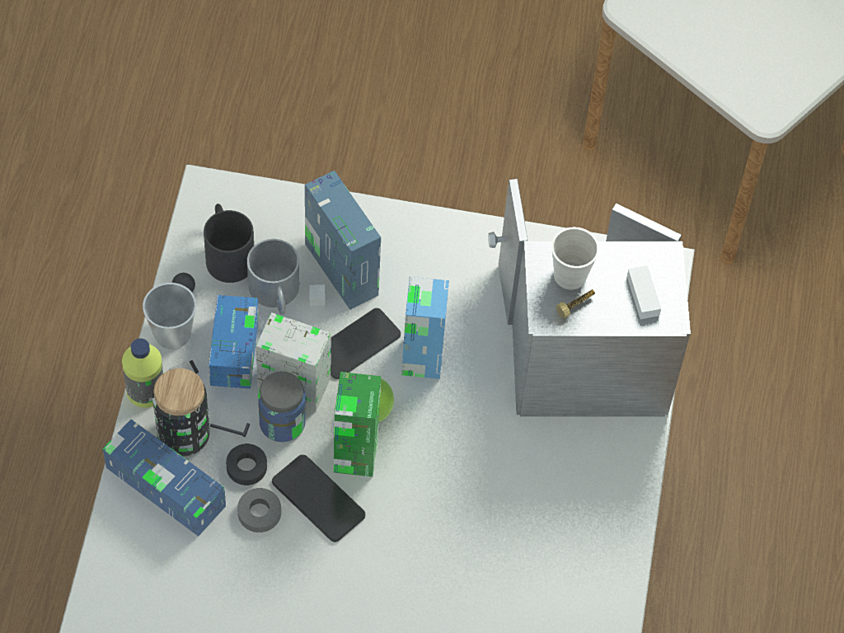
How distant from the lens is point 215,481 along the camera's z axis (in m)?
3.754

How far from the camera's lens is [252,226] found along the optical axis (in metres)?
3.964

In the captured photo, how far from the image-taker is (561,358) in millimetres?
3747

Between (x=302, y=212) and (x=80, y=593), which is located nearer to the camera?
(x=80, y=593)

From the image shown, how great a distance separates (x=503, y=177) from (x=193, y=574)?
55.88 inches

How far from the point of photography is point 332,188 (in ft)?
12.801

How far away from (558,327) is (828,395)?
112.6 cm

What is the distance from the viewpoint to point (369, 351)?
3955 millimetres

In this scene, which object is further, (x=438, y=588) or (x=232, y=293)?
(x=232, y=293)

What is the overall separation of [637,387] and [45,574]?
1.235m

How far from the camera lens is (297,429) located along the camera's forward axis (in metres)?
3.850

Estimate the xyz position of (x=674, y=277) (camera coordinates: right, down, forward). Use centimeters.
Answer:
(39.7, -6.2, 374.5)

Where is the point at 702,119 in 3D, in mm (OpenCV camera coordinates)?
(585, -410, 4963)

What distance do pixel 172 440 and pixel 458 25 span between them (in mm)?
1574

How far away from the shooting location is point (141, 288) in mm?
4706

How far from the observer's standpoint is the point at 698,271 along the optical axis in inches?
188.03
